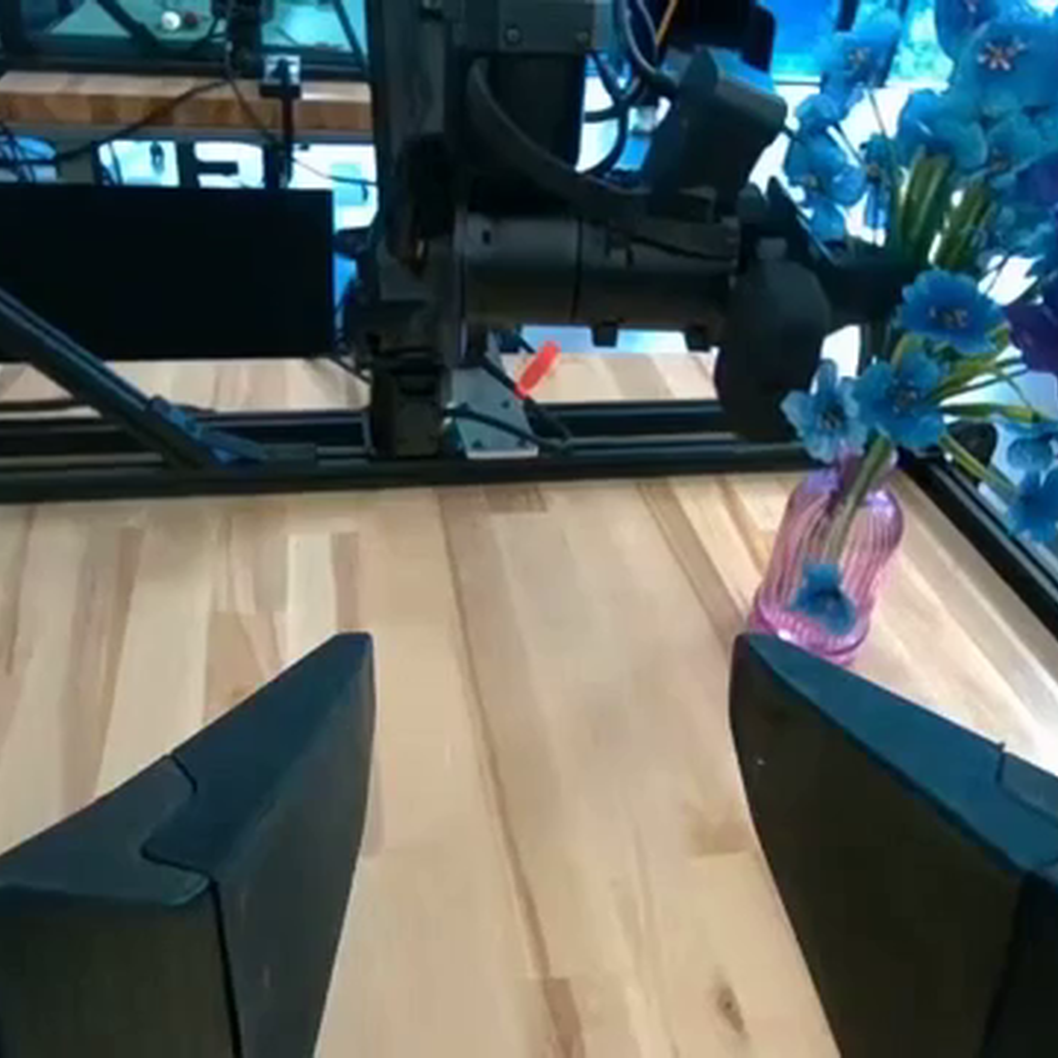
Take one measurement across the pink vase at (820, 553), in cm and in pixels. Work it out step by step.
Real span ~ 5.6 cm
Opposite edges: (777, 538), (879, 575)
Apparent span = sqrt((879 - 777)**2 + (575 - 538)**2) = 109 px
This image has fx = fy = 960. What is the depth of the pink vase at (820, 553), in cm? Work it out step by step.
Distance = focal length * real span / apparent span = 960 * 5.6 / 109 = 49.3 cm
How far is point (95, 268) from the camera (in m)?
1.547
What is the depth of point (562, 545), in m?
0.612
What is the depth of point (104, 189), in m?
1.507
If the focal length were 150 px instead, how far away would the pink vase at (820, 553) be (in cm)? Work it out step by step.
Distance = focal length * real span / apparent span = 150 * 5.6 / 109 = 7.7 cm
